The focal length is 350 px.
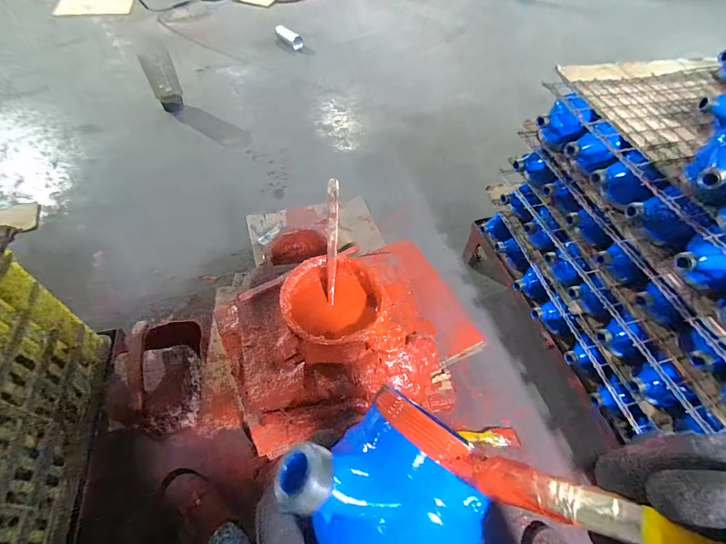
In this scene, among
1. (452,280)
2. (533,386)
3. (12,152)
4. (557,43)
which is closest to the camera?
(533,386)

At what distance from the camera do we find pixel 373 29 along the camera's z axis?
2.308 meters

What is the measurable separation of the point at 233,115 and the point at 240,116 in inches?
1.61

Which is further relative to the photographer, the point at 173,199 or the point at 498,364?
the point at 173,199

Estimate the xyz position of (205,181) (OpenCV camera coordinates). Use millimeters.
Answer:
(-631, -362, 1417)

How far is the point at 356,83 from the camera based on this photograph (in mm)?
1844

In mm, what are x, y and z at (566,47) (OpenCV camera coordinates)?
(1242, -1375, 2165)

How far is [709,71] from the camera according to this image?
2.510ft

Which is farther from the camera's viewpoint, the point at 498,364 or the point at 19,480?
the point at 498,364

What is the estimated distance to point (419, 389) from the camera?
1.695ft

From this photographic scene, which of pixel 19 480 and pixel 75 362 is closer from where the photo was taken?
pixel 19 480

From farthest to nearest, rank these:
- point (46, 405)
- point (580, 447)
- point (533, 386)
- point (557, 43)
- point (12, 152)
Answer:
point (557, 43), point (12, 152), point (533, 386), point (580, 447), point (46, 405)

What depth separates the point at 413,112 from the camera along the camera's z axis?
5.488ft

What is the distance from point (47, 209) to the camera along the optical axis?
1.387m

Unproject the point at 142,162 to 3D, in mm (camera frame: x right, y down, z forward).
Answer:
(-923, -458, 1483)

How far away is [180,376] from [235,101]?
1.592m

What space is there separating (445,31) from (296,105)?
133.9 centimetres

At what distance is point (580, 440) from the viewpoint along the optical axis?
0.810 meters

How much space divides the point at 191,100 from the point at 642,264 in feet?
6.476

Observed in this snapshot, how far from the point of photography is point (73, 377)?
2.214ft

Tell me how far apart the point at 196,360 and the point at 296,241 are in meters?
0.507

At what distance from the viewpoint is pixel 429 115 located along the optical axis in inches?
65.20

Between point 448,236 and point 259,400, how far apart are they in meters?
0.872
